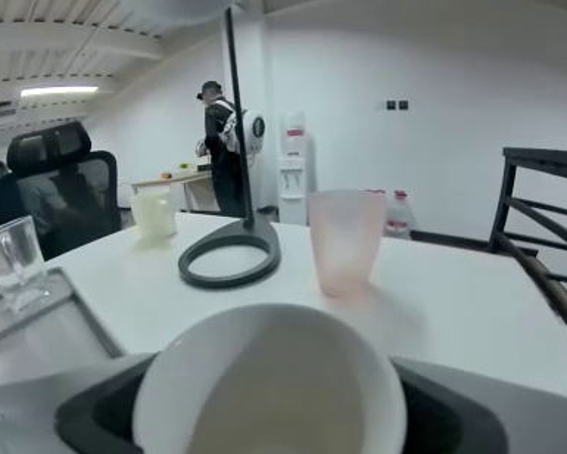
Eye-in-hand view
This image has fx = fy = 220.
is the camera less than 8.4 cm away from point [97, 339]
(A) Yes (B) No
B

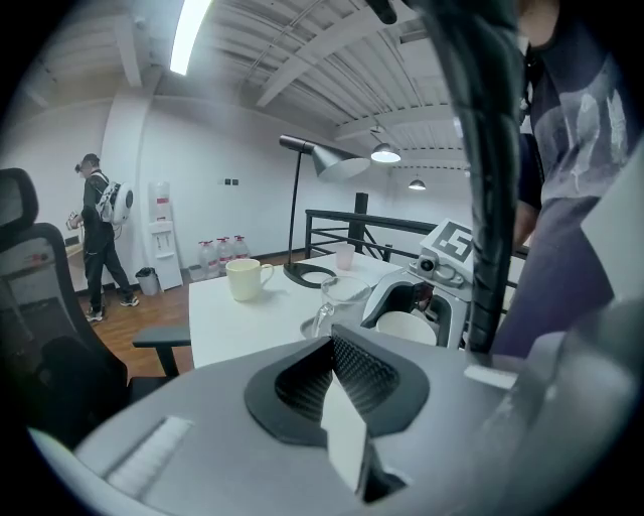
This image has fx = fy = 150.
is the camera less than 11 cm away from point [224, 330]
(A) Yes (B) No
B

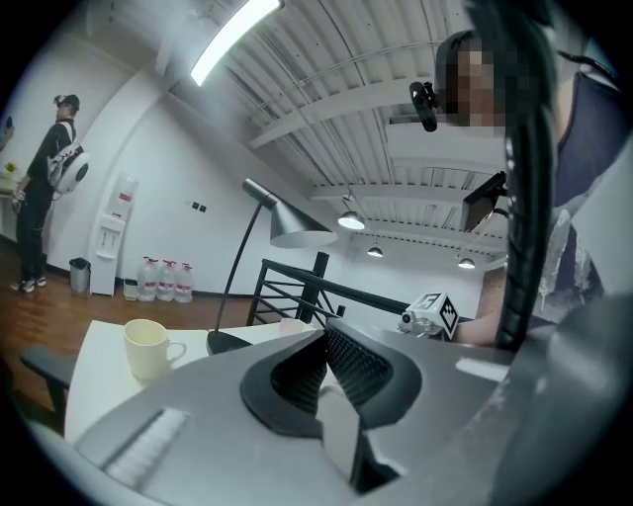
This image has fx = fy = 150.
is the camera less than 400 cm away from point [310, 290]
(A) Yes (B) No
A

